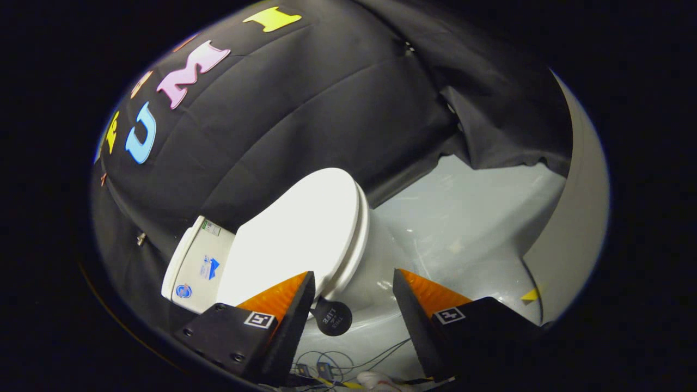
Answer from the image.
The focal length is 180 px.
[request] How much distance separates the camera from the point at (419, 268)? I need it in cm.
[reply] 55.2 centimetres
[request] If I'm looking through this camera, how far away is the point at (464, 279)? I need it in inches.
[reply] 17.2 inches
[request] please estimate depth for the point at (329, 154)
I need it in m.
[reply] 0.677 metres
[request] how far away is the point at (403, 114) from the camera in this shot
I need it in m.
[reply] 0.635 metres
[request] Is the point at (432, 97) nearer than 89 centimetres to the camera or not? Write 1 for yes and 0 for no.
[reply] 1
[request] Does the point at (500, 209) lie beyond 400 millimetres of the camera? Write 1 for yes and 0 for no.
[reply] 1
